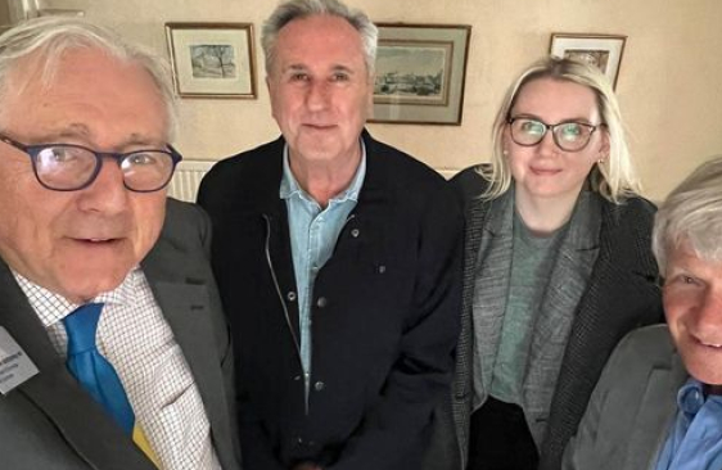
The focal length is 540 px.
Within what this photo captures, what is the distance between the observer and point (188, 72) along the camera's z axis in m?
3.53

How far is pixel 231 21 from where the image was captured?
343 cm

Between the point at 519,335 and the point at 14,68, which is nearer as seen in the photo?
the point at 14,68

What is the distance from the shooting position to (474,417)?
5.01 feet

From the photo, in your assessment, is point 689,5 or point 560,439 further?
point 689,5

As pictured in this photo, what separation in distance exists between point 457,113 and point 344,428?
2.65m

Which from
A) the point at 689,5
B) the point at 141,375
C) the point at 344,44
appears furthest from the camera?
the point at 689,5

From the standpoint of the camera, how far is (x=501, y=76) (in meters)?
3.51

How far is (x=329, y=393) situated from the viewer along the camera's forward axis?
1.32 m

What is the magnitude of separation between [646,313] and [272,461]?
38.1 inches

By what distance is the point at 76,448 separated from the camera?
70cm

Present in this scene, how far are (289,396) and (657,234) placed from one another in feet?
2.89

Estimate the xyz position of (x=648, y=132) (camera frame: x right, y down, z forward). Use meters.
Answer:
(1.86, -0.67, 3.63)

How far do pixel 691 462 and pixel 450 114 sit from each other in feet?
9.39

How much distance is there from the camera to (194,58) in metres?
3.50

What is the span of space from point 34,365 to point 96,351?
13 cm

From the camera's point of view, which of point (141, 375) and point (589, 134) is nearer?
point (141, 375)

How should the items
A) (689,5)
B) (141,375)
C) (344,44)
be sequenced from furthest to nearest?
(689,5) → (344,44) → (141,375)

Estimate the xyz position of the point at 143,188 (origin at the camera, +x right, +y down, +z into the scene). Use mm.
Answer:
(-328, -71, 805)

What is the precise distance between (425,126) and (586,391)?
260 centimetres

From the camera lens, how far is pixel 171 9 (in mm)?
3410

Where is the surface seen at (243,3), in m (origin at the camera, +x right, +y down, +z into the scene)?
(-0.74, -1.46, 3.38)

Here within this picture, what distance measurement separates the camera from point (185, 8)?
340 centimetres
